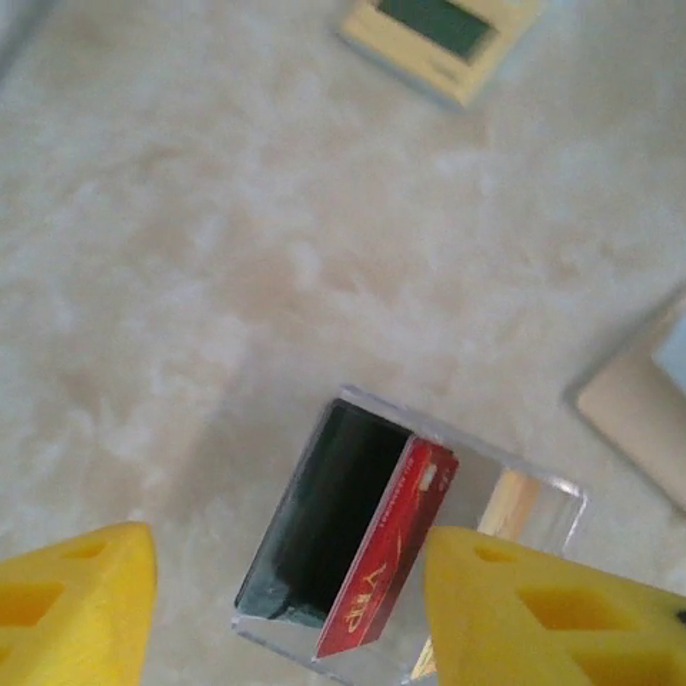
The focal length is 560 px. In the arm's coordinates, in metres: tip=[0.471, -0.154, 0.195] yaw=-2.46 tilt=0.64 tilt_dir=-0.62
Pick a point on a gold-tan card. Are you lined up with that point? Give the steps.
Gold-tan card: pixel (506, 503)
Where the gripper would land if lowered vertically: (350, 490)
Error right in the picture ≈ 0.057 m
Error up in the picture ≈ -0.005 m
Picture right, in the arm's axes = (cos(yaw), sin(yaw)) = (cos(-2.46), sin(-2.46)) = (-0.777, -0.630)
Picture up, in the arm's axes = (-sin(yaw), cos(yaw)) = (0.630, -0.777)
Move = error right × picture right + error up × picture up = 0.057 × (-0.777, -0.630) + (-0.005) × (0.630, -0.777) = (-0.047, -0.032) m
Target = tip + move = (0.471, -0.154) + (-0.047, -0.032) = (0.424, -0.186) m
Length of the move = √((-0.047)² + (-0.032)²) = 0.057 m
Lined up (within 0.02 m)? 0.057 ≥ 0.02, so no
